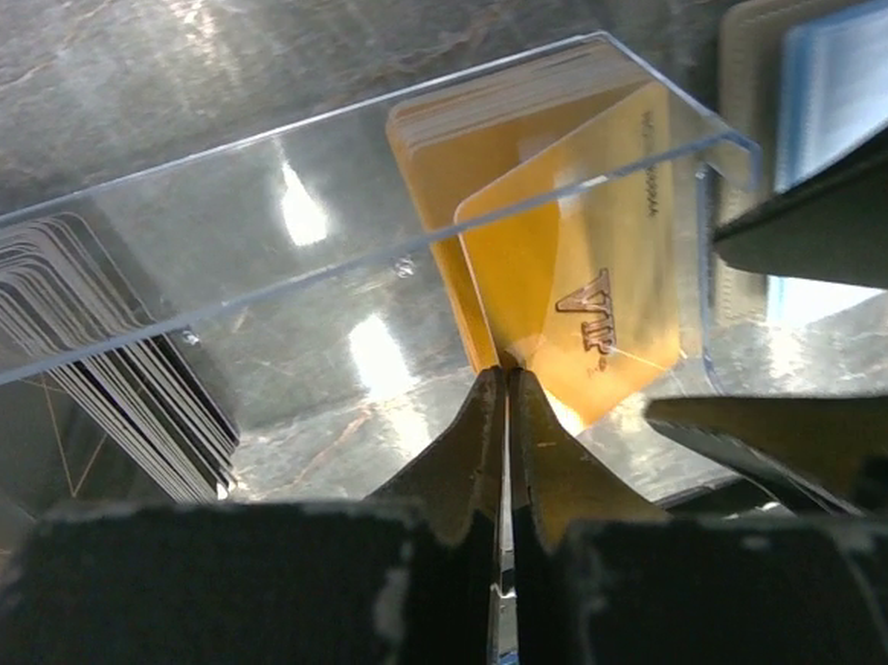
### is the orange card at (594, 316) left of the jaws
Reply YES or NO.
NO

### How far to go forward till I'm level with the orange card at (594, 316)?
About 1.0 cm along the axis.

